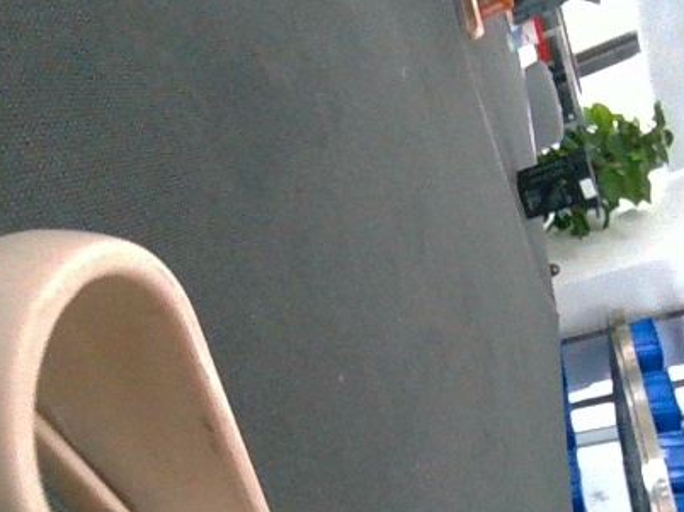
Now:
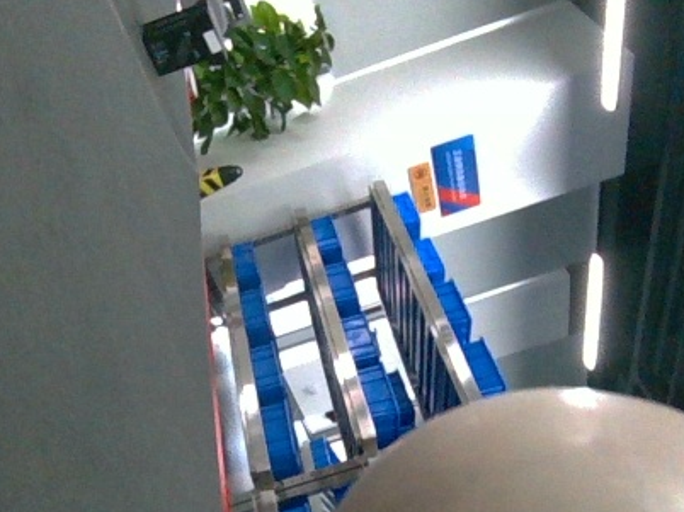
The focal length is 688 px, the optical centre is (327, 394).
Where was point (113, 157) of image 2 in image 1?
[510, 330]
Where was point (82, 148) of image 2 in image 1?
[495, 335]
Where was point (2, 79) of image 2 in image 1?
[455, 293]
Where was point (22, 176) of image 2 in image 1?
[468, 389]
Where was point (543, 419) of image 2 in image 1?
out of view
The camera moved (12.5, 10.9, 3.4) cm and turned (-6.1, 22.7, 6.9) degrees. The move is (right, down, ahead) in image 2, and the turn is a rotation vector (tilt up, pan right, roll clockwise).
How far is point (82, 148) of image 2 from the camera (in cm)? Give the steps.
Match in image 1: (495, 335)
Lens distortion: small
Without the rotation = (495, 335) rotated by (6.1, -22.7, -6.9) degrees = (206, 258)
Shift in x = 206 - 82 = 124 px
Pixels from centre = 206 - 327 = -121 px
Depth = (focal length · move right - pixels from centre · move ahead) / shift = (688 · 12.5 - (-121) · 3.4) / 124 = (8600 - (-411.4)) / 124 = 9011.4 / 124 = 72.7 cm
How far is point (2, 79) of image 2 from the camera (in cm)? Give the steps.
Match in image 1: (455, 293)
Lens distortion: small
Without the rotation = (455, 293) rotated by (6.1, -22.7, -6.9) degrees = (161, 216)
Shift in x = 161 - 2 = 159 px
Pixels from centre = 161 - 327 = -166 px
Depth = (focal length · move right - pixels from centre · move ahead) / shift = (688 · 12.5 - (-166) · 3.4) / 159 = (8600 - (-564.4)) / 159 = 9164.4 / 159 = 57.6 cm
